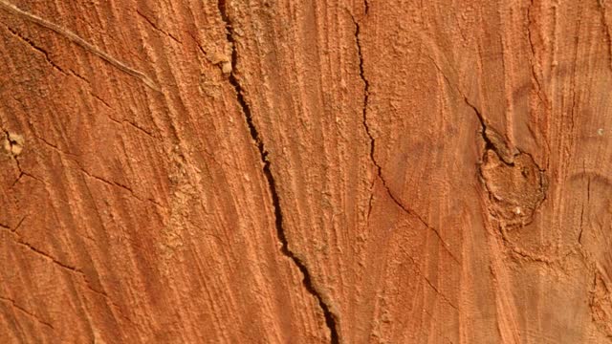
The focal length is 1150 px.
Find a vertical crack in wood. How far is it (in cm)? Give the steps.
Pixel: (373, 150)
Opposite edges: (350, 14), (457, 263)
Span in the image = √((457 - 350)² + (263 - 14)²) = 271 px
Actual span ≈ 8.3 cm
Depth = focal length · actual span / span in the image = 1150 · 8.3 / 271 = 35.2 cm
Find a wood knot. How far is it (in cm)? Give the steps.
Pixel: (513, 186)
Opposite edges: (491, 149), (529, 222)
Span in the image = √((529 - 491)² + (222 - 149)²) = 82 px
Actual span ≈ 2.5 cm
Depth = focal length · actual span / span in the image = 1150 · 2.5 / 82 = 35.1 cm
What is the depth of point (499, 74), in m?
0.345
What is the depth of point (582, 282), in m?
0.357
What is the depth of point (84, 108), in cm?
34.5
